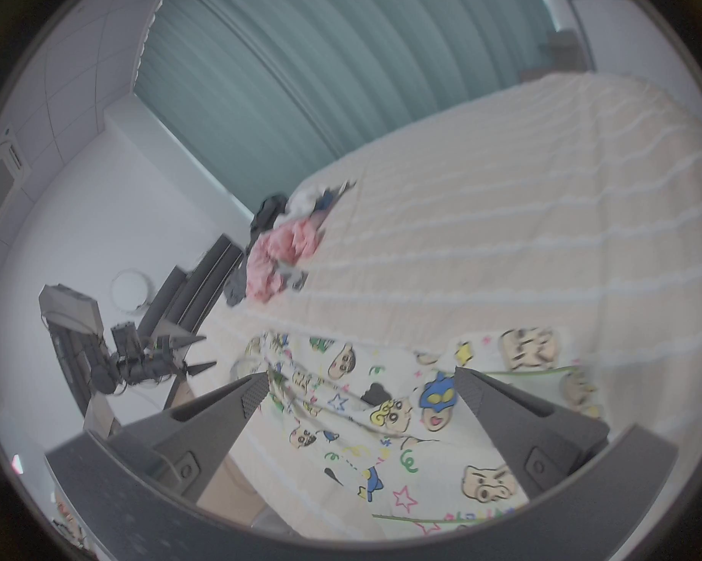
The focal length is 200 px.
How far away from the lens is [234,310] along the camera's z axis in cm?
68.3

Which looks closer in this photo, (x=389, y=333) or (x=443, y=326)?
(x=443, y=326)

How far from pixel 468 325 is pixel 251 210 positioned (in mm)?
2811

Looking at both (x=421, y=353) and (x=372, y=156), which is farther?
(x=372, y=156)

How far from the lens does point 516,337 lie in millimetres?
136

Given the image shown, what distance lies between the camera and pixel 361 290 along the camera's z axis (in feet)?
1.138

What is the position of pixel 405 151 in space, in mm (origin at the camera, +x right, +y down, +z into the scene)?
(201, -483, 640)

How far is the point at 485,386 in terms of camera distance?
68 mm

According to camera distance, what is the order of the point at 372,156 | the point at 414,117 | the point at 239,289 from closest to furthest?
the point at 239,289
the point at 372,156
the point at 414,117

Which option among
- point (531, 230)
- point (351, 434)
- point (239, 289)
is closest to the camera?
point (351, 434)

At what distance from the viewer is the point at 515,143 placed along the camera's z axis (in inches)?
12.18

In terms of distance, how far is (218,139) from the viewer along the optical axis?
4.978 ft

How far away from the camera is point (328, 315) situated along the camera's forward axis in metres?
0.360

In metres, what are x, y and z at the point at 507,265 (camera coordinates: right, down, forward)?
(0.200, -0.019, 0.210)

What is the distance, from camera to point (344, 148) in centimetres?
137.7

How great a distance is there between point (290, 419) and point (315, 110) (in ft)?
5.642

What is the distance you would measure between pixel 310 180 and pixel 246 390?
145.6 centimetres

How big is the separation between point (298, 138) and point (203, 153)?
4.411 feet

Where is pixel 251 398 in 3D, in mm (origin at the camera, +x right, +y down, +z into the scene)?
(-45, 53, 76)

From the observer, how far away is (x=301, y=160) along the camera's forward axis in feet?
5.168

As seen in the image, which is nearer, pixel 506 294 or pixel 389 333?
pixel 506 294

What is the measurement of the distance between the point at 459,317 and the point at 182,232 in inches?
108.61

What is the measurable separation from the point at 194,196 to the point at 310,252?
239.2cm
